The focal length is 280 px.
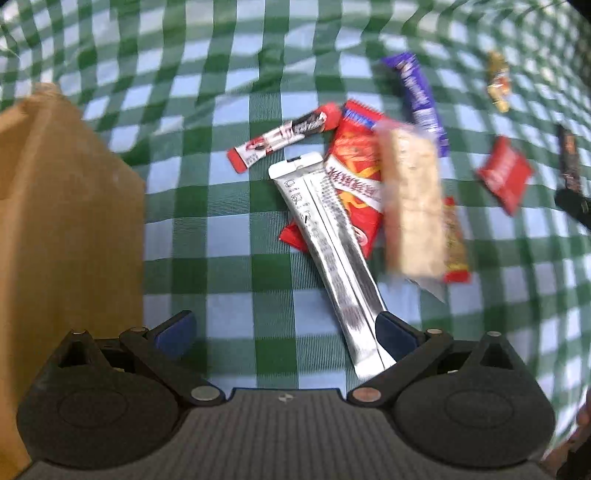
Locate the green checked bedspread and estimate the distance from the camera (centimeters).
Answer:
(229,229), 20.0 centimeters

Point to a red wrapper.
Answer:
(354, 163)

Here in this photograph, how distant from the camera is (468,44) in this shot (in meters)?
0.252

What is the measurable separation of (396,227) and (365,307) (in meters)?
0.057

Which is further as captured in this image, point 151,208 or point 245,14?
point 245,14

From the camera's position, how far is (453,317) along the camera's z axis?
17.9 centimetres

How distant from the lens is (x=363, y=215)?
0.638 ft

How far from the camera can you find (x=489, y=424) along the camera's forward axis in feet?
0.125

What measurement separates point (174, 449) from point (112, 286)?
14.8cm

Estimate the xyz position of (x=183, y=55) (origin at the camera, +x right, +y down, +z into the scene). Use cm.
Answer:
(-11.9, -21.8, 24.0)

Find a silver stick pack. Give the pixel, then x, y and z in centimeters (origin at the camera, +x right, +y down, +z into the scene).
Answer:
(332, 259), at (2.9, 0.8, 17.8)

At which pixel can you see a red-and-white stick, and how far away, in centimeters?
(280,139), 21.3 centimeters

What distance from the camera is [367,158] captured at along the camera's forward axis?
204 mm

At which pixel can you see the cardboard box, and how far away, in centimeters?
(66, 229), 10.9 centimeters

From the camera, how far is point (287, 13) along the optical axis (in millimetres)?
229

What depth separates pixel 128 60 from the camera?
235mm

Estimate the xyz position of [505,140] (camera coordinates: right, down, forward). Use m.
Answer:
(0.234, -0.115, 0.209)

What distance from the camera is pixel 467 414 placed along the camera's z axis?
0.043 m

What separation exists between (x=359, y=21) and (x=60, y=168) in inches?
12.60

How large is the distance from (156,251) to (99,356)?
14.1 centimetres

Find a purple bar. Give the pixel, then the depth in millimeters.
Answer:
(419, 96), 200 millimeters

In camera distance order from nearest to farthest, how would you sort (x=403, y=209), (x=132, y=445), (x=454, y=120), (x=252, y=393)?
(x=132, y=445)
(x=252, y=393)
(x=403, y=209)
(x=454, y=120)

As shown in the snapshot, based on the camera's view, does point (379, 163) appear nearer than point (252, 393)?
No
